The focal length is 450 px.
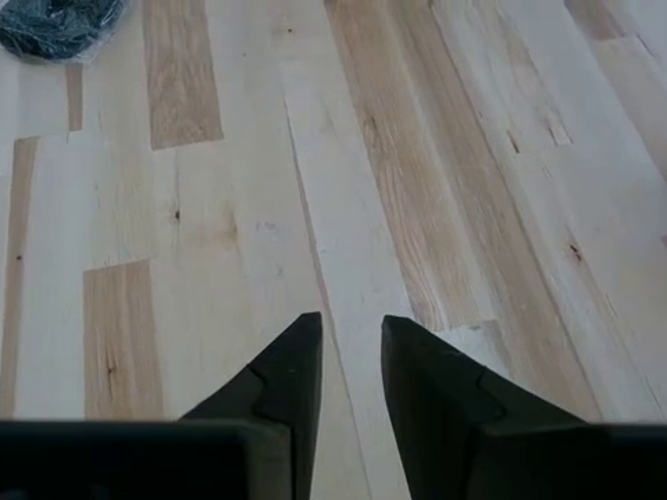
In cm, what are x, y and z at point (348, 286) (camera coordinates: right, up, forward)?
(0.8, -2.1, 25.3)

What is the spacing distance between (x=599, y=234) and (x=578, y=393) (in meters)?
0.096

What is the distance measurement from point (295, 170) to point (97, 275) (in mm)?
131

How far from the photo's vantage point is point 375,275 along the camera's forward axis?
0.257 m

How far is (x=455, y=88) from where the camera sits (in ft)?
1.019

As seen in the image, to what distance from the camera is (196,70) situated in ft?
1.012

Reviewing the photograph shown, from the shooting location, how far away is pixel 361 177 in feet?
0.922

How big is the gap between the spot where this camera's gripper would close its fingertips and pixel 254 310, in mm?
145

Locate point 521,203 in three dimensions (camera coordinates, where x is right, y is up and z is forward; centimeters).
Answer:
(11.3, 2.8, 27.8)

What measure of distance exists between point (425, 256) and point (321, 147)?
0.312 feet

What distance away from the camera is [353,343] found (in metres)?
0.241

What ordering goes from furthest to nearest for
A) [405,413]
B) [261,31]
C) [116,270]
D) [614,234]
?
[261,31], [614,234], [116,270], [405,413]

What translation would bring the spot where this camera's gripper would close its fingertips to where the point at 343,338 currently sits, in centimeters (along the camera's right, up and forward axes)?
(0.1, -2.8, 13.3)

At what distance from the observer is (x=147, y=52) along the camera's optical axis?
31.3 cm

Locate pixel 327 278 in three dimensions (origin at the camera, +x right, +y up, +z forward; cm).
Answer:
(-0.4, -1.6, 25.5)

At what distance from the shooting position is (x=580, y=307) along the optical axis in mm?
255

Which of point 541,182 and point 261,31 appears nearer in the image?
point 541,182

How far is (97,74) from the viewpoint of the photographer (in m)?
0.304

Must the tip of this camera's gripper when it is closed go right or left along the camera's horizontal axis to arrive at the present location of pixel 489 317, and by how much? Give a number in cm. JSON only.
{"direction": "right", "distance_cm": 8.0}

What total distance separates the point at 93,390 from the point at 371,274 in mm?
160

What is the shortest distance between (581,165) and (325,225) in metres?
0.166

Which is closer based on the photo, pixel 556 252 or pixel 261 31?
pixel 556 252

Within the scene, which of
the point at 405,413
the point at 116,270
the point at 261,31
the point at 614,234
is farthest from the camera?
the point at 261,31

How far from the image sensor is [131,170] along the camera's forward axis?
10.88 inches

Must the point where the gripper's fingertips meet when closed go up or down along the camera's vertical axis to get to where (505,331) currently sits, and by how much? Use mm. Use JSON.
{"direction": "down", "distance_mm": 25}

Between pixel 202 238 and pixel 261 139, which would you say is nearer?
pixel 202 238

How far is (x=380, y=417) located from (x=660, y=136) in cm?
25.6
